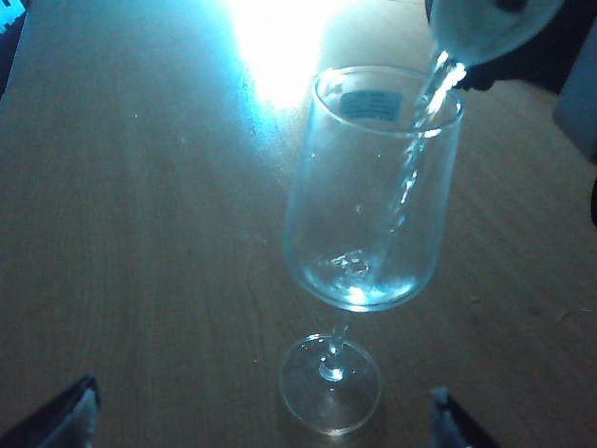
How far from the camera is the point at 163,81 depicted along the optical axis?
0.658 metres

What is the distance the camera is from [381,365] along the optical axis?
329 mm

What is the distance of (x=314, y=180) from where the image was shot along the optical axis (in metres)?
0.180

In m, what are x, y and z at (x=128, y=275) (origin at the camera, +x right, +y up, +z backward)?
(-0.149, -0.045, -0.382)

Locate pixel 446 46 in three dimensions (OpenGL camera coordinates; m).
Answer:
(0.056, 0.067, -0.162)

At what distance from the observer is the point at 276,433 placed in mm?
290

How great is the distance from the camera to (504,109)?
2.108 ft

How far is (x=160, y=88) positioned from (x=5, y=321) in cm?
40.5

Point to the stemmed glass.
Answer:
[373,194]

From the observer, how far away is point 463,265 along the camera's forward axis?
408 millimetres

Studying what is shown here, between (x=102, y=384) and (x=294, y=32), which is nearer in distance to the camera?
(x=102, y=384)

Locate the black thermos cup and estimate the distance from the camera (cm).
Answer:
(492, 25), 14.9 cm

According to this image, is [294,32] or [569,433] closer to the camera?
[569,433]

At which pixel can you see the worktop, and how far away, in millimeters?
[136, 233], 422 millimeters

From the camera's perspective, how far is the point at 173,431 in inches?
11.34

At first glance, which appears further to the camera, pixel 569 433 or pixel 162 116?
pixel 162 116

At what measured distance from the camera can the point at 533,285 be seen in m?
0.395

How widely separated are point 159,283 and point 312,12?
2.472ft

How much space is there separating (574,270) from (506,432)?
0.194 meters

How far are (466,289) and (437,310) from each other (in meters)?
0.040
